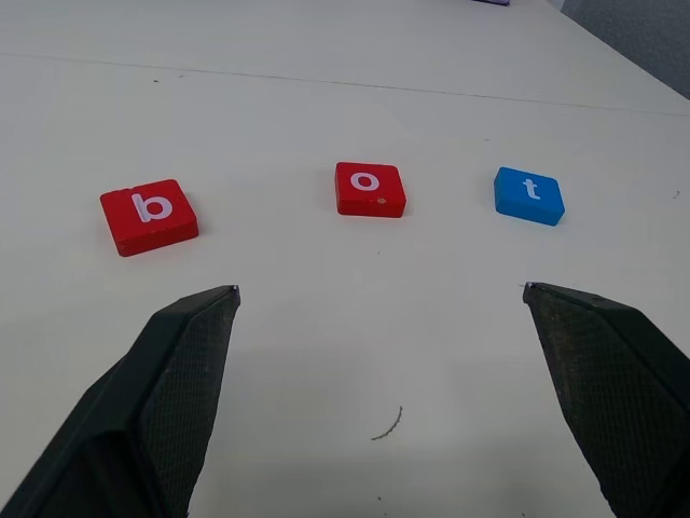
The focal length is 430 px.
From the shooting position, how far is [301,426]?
4.99 inches

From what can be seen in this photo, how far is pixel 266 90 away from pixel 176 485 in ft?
0.846

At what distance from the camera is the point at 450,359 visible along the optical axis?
0.151m

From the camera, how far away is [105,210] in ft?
0.557

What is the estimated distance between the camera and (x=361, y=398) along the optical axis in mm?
138

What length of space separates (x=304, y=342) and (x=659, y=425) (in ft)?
0.341

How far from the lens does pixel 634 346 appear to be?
0.068 metres

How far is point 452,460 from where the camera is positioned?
0.127 metres

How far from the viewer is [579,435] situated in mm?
81

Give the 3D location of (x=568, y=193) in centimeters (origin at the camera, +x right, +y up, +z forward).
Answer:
(13.5, 3.8, 24.9)

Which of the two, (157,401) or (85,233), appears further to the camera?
(85,233)

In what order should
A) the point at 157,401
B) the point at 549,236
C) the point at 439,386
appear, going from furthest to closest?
the point at 549,236 > the point at 439,386 > the point at 157,401

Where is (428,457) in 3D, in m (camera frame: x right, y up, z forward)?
(0.027, -0.060, 0.128)

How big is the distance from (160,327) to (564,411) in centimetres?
8.2

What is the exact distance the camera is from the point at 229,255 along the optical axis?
17.3 cm

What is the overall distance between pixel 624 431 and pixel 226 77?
28.9 cm

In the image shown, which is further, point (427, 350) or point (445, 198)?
point (445, 198)

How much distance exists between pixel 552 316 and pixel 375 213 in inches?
4.79

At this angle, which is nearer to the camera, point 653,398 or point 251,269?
point 653,398

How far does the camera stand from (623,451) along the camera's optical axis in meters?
0.069

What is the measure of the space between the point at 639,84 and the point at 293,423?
1.556 feet

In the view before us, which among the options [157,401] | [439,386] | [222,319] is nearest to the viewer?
[157,401]

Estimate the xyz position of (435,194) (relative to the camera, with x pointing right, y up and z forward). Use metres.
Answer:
(0.051, 0.034, 0.226)
